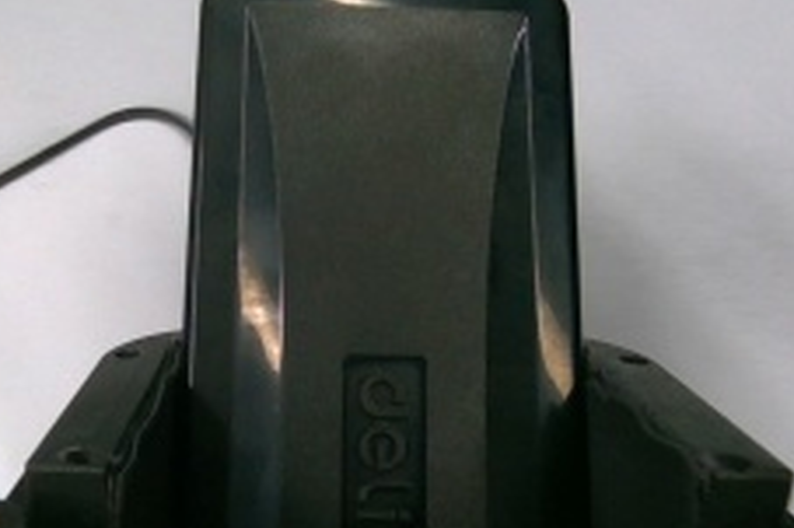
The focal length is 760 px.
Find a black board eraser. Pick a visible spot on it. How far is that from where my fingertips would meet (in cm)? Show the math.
Where the fingertips would meet: pixel (352, 376), depth: about 11.2 cm
Black board eraser: pixel (376, 347), depth: about 8.0 cm
Forward = object depth - fingertip depth = 8.0 - 11.2 = -3.2 cm
Right of the fingertips: about 0.0 cm
Down from the fingertips: about -0.5 cm
Straight-line distance = sqrt(forward^2 + right^2 + down^2) = sqrt((-3.2)^2 + 0.0^2 + (-0.5)^2) = 3.2 cm
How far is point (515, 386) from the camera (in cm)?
8.0
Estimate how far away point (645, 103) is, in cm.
19.3
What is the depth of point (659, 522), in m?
0.068
